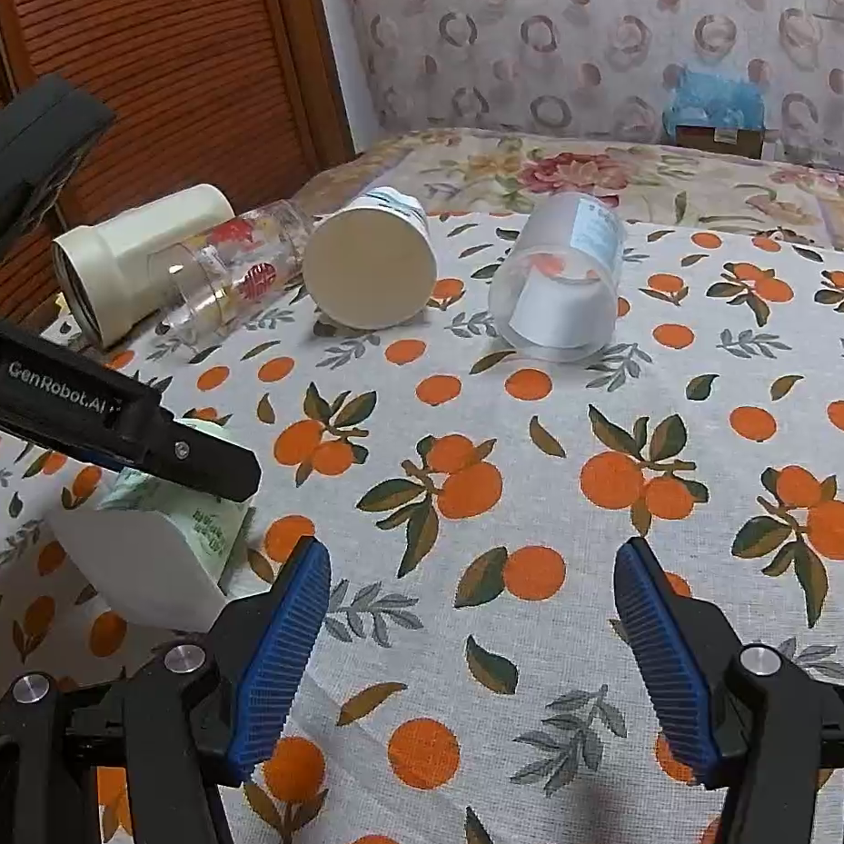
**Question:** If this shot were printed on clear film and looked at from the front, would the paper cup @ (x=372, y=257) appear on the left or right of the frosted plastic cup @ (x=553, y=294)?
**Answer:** left

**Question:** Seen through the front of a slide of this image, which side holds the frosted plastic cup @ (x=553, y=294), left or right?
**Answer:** right

